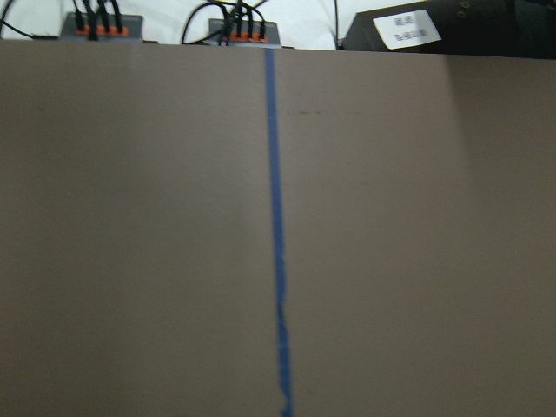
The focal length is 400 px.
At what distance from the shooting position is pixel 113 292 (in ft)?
1.09

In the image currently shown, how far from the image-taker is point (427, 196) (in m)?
0.40

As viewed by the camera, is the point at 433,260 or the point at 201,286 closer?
the point at 201,286

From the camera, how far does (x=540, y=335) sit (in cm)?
37.2

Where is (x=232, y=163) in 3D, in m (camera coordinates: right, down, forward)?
(-0.045, -0.041, 0.383)

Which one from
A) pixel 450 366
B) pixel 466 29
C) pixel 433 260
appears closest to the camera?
pixel 450 366

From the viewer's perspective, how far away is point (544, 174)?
1.418 feet

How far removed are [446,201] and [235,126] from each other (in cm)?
22.3

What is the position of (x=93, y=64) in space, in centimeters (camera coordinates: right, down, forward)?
(-18.3, -14.0, 39.4)

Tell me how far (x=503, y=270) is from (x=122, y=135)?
385mm

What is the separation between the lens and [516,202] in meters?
0.42

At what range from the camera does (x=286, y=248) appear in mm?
364

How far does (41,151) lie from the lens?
36.0cm

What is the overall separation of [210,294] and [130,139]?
6.41 inches

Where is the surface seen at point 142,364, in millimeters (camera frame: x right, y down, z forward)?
(-108, 124, 317)

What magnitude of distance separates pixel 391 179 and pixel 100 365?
1.008 feet

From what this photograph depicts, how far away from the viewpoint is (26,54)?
387 millimetres

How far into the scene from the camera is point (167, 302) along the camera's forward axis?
1.099 feet

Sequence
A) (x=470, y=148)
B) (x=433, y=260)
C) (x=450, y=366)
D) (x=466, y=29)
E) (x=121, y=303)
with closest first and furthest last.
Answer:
(x=121, y=303)
(x=450, y=366)
(x=433, y=260)
(x=470, y=148)
(x=466, y=29)

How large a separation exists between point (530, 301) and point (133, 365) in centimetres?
36.1

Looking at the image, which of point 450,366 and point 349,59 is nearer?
point 450,366

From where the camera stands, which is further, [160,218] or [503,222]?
[503,222]

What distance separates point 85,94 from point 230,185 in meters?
0.17
